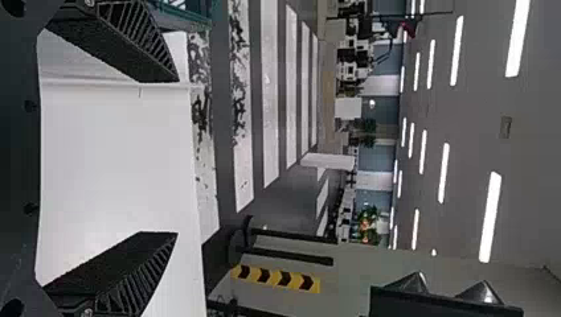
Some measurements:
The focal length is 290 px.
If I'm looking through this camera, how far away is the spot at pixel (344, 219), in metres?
9.780 metres

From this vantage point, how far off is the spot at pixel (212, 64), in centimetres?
209.0 centimetres

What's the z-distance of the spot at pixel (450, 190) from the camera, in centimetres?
539.2 centimetres

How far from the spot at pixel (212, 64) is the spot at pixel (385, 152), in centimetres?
1289.9 centimetres

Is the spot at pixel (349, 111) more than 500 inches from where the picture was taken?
No

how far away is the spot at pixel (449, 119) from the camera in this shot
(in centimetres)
573.3 centimetres

